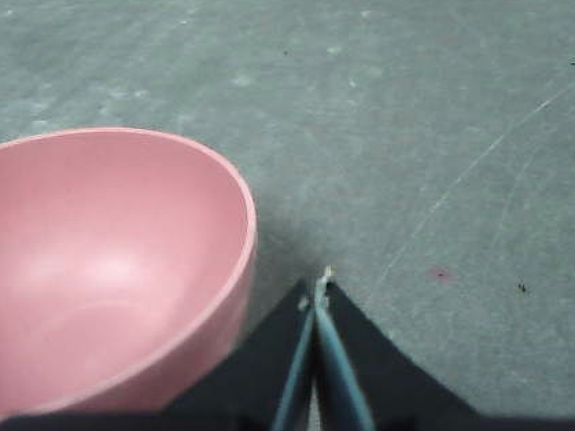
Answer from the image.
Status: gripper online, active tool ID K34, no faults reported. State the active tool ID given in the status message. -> K34
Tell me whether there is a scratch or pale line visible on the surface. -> Yes, there is.
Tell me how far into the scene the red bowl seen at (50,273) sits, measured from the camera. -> roughly 28.4 cm
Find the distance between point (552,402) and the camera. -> roughly 24.1 cm
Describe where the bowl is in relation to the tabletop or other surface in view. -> The pink bowl is resting on the scuffed grey-green surface.
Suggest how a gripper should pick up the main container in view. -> Pinch its rim gently with one finger inside and one outside, then lift it while keeping it level.
